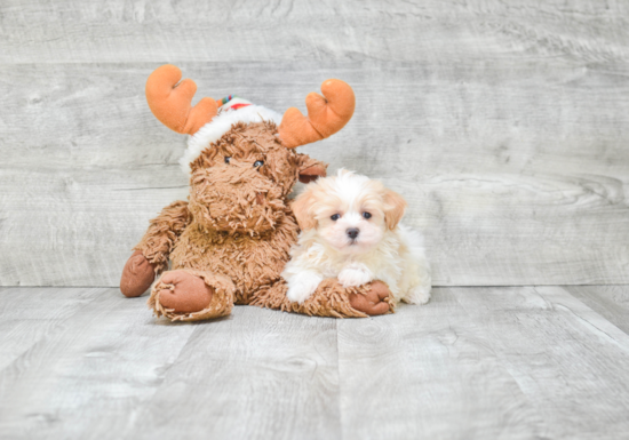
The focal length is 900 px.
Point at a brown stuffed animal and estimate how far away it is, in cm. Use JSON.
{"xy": [237, 207], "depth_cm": 127.2}
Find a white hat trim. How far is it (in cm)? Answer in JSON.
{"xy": [223, 128], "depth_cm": 129.6}
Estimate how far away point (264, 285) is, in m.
1.318
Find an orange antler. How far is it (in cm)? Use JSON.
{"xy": [318, 116], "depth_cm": 127.9}
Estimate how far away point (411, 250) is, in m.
1.344
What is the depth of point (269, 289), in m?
1.314
